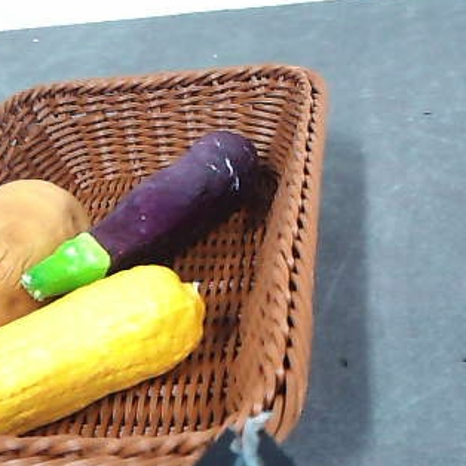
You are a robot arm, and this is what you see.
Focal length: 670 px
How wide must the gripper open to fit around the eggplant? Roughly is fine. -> Roughly 3 centimeters.
